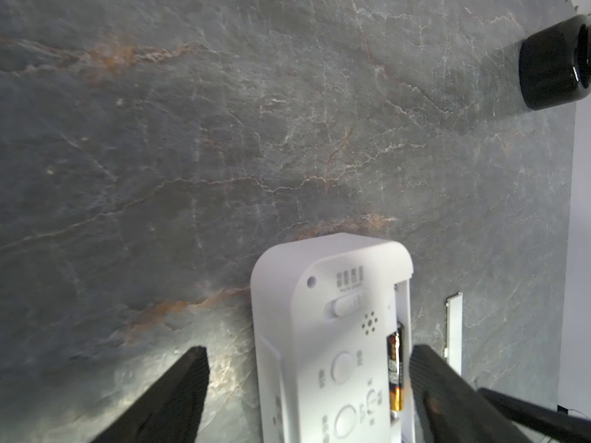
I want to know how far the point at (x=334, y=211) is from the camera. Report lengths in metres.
About 0.162 metres.
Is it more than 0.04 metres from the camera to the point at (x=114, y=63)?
Yes
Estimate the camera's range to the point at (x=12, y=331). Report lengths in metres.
Its depth is about 0.091 metres.
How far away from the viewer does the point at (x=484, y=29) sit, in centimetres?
The point at (x=484, y=29) sits about 26.1 centimetres away.
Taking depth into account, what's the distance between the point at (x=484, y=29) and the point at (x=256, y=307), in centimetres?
Roughly 34.8 centimetres.
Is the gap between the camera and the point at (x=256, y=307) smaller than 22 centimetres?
Yes
